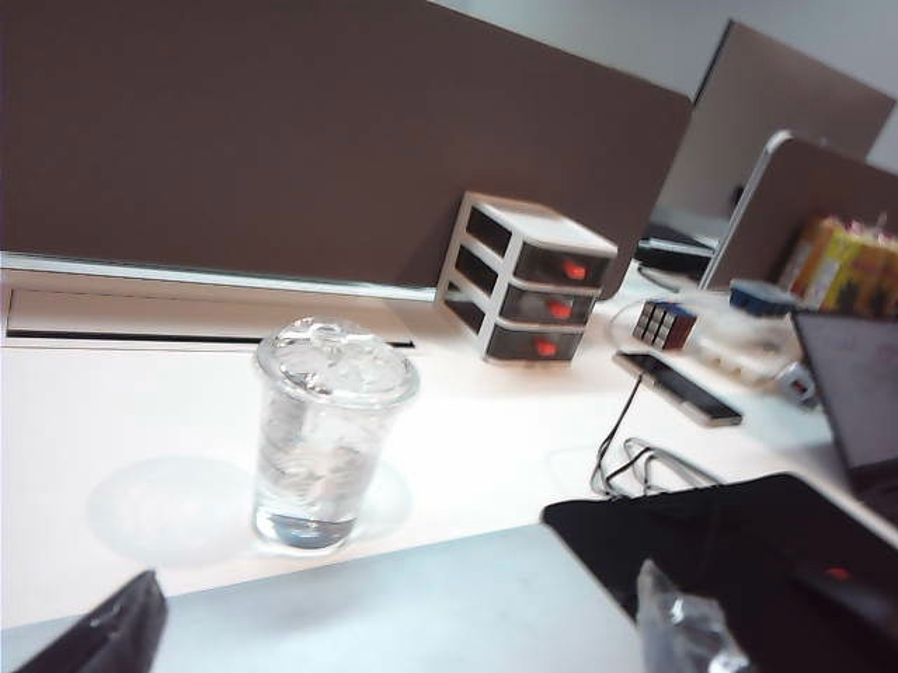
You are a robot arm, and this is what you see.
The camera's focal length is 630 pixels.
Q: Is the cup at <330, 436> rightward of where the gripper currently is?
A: Nope.
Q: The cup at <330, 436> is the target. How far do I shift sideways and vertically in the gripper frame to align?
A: 64 millimeters to the left, 135 millimeters down.
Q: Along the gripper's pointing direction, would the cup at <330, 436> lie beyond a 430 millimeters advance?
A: Nope.
